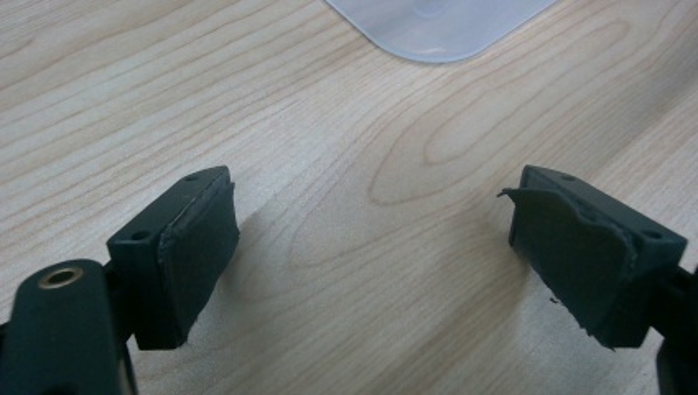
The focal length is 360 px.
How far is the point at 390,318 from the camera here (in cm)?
9.4

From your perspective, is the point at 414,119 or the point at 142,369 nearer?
the point at 142,369

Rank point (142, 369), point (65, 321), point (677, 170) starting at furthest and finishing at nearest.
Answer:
point (677, 170) > point (142, 369) > point (65, 321)

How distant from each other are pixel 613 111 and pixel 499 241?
6.6 cm

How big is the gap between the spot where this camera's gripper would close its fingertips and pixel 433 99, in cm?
4.2

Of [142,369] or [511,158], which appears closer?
[142,369]

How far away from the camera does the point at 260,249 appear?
0.331 ft

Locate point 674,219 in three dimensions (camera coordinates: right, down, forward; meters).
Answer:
(0.097, 0.007, 0.106)

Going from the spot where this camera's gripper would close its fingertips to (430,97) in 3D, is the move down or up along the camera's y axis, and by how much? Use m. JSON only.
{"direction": "up", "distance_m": 0.036}

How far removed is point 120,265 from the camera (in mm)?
61

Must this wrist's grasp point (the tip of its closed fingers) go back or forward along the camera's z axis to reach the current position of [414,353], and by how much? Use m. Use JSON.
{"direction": "back", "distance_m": 0.021}

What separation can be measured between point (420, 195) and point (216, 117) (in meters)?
0.072

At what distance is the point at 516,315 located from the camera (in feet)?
0.310

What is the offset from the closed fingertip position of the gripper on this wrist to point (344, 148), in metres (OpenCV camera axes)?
(-0.011, -0.018, 0.003)

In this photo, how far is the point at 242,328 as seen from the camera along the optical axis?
93 millimetres

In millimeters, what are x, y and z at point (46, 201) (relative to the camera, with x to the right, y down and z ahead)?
(-91, 1, 107)

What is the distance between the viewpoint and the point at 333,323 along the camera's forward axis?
9.3 cm

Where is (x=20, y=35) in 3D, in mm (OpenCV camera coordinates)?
(-124, -61, 135)

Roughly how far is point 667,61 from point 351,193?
12.8cm

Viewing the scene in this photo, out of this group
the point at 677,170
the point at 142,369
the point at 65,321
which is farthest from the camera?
the point at 677,170

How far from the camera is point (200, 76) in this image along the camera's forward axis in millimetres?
127

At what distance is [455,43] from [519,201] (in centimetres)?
7.5

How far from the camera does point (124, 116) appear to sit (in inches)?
4.71

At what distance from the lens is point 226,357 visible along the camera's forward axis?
90 mm

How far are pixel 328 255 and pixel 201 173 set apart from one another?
0.130ft

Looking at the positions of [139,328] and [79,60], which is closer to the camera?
[139,328]

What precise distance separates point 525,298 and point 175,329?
0.280 ft
